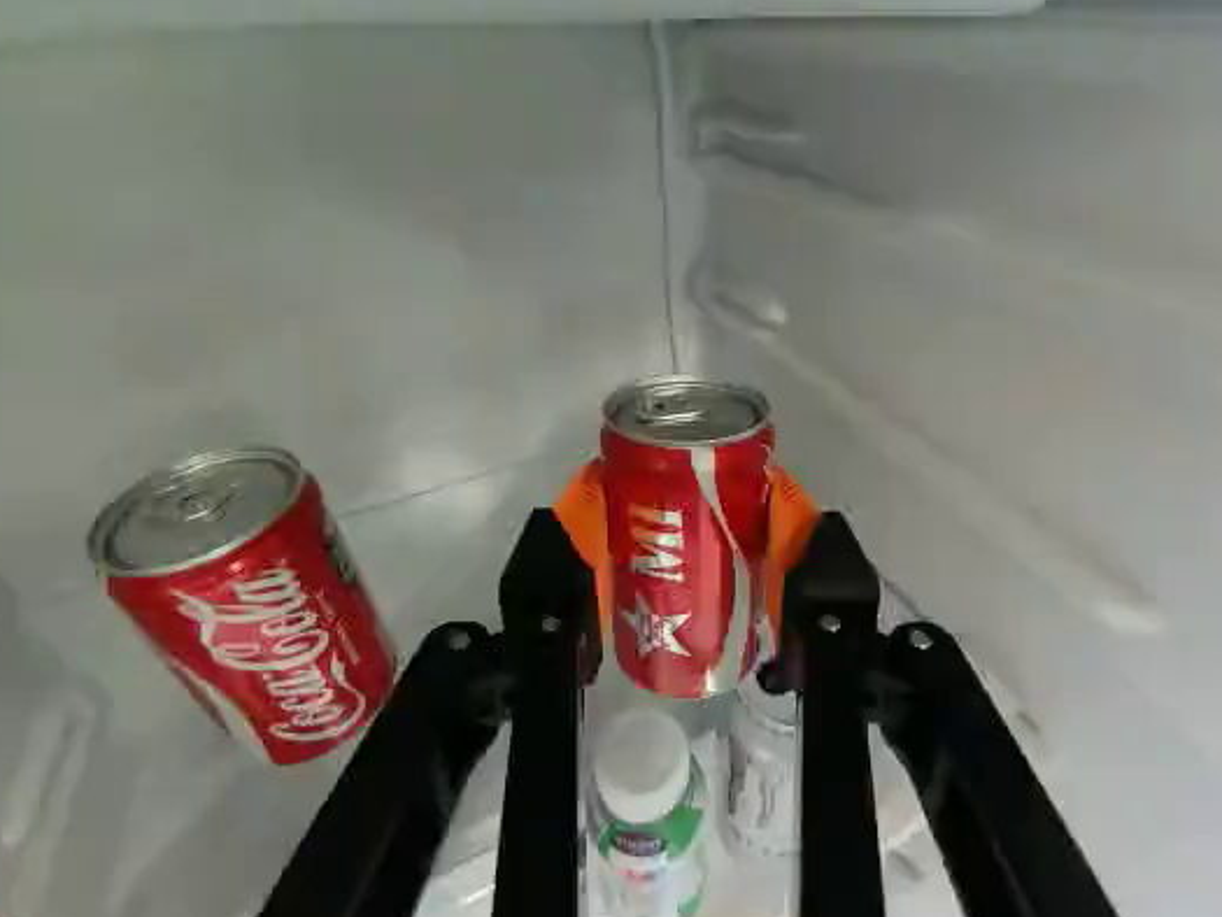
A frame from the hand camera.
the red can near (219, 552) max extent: 10.9 centimeters.
